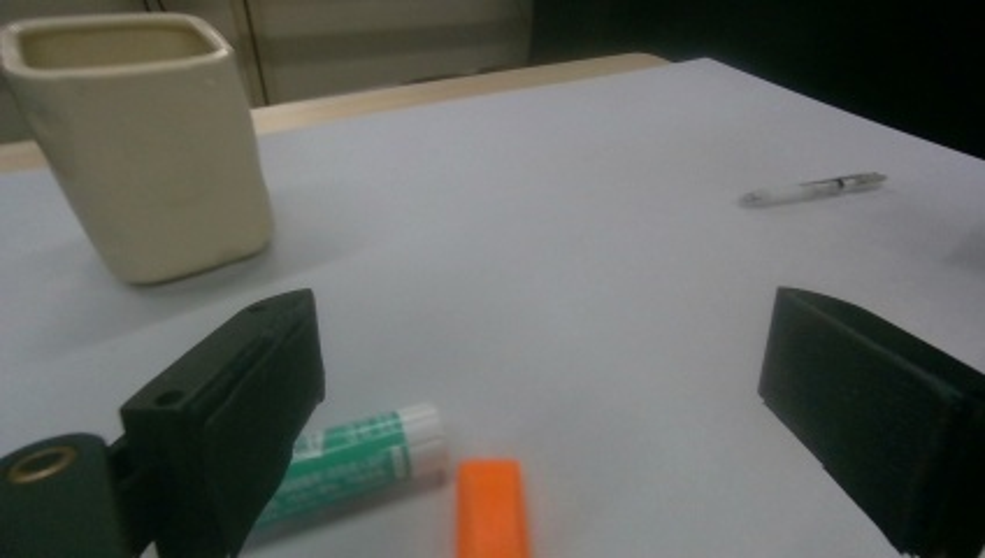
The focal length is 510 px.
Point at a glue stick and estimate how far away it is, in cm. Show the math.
Position in the image: (363, 456)
Opposite edges: (334, 428), (355, 497)
Apparent size = √((355 - 334)² + (497 - 428)²) = 72 px
Real size ≈ 2.6 cm
Distance = focal length · real size / apparent size = 510 · 2.6 / 72 = 18.4 cm
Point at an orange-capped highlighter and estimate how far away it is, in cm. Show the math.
Position in the image: (491, 482)
Opposite edges: (458, 509), (523, 509)
Apparent size = 523 - 458 = 65 px
Real size ≈ 2.2 cm
Distance = focal length · real size / apparent size = 510 · 2.2 / 65 = 17.3 cm
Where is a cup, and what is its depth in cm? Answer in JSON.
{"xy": [124, 82], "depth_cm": 19.4}
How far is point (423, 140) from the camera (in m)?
0.40
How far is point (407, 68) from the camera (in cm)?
165.3
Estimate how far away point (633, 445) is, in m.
0.21
